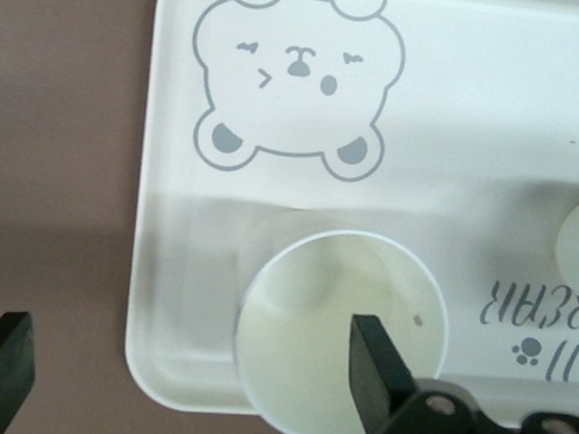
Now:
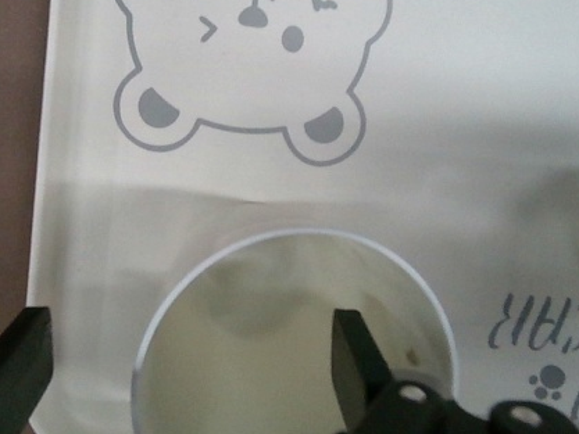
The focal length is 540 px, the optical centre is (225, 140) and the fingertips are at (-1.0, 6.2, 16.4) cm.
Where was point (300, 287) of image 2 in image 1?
[335, 271]
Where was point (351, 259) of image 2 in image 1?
[374, 252]
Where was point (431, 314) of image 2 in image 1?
[434, 298]
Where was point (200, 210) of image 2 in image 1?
[258, 214]
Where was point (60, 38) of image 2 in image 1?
[157, 88]
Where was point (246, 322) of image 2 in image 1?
[294, 299]
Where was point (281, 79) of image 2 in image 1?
[319, 116]
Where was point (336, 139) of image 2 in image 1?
[362, 161]
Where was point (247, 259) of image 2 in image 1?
[295, 253]
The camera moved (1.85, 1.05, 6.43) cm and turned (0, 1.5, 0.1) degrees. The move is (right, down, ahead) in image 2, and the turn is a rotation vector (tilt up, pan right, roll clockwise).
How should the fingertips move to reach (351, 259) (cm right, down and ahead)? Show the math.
Same point in image 1: (374, 252)
Lens distortion: small
Corrected for the turn = (374, 252) rotated by (0, -1.5, -0.1) degrees = (359, 251)
Disparity in x = 359 - 351 = 8 px, too small to triangulate
Estimated depth ≈ 18.4 cm
Right of the camera = (x - centre x) × depth / focal length = (351 - 225) × 18.4 / 540 = 4.3 cm
Down from the camera = (y - centre y) × depth / focal length = (259 - 140) × 18.4 / 540 = 4.1 cm
From the fingertips = (right, down, depth) - fingertips = (4.3, 4.1, 18.4) - (-1.0, 6.2, 16.4) = (5.3, -2.1, 2.0) cm
Between the fingers? no
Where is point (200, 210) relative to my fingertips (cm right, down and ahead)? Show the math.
Same point in image 1: (258, 214)
Lens distortion: small
Corrected for the turn = (258, 214) rotated by (0, -1.5, -0.1) degrees = (244, 214)
Disparity in x = 244 - 200 = 44 px
Pixels from centre = 244 - 225 = 19 px
Depth = (focal length × move right - pixels from centre × move ahead) / disparity = (540 × 1.85 - 19 × 6.43) / 44 = (999 - 122.17) / 44 = 876.83 / 44 = 19.9 cm
Right of the camera = (x - centre x) × depth / focal length = (200 - 225) × 19.9 / 540 = -0.9 cm
Down from the camera = (y - centre y) × depth / focal length = (210 - 140) × 19.9 / 540 = 2.6 cm
From the fingertips = (right, down, depth) - fingertips = (-0.9, 2.6, 19.9) - (-1.0, 6.2, 16.4) = (0.1, -3.6, 3.5) cm
Between the fingers? no
